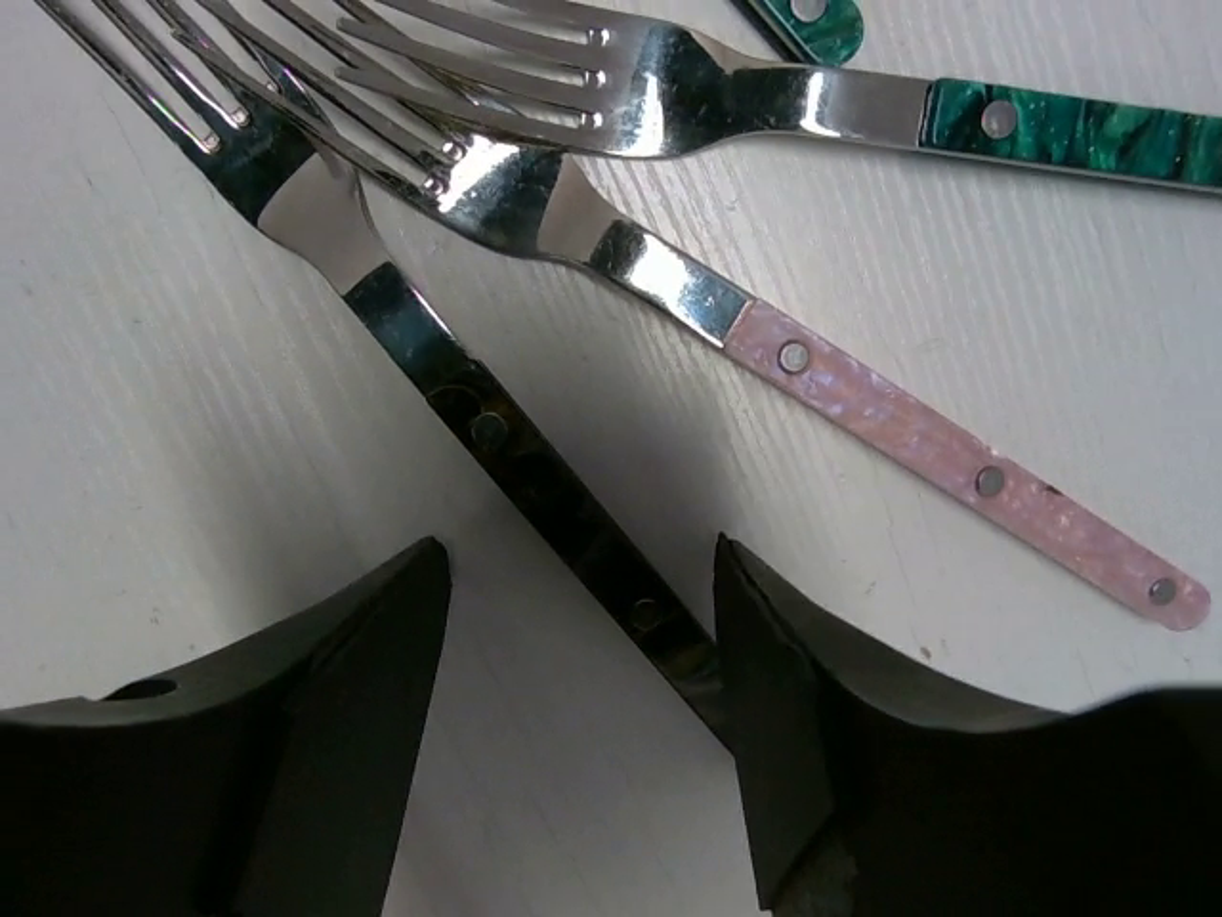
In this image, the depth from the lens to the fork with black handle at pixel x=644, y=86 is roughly 0.132m.
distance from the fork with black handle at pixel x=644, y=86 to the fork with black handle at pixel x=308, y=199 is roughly 0.064m
